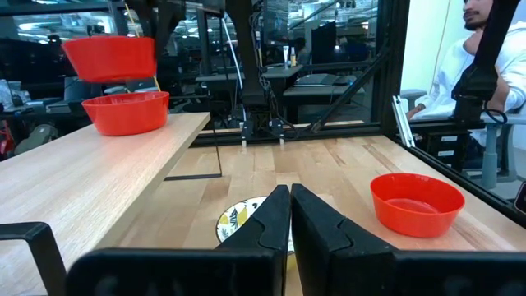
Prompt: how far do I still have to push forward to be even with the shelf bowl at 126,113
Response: Approx. 26.0 centimeters.

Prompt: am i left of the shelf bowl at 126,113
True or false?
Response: False.

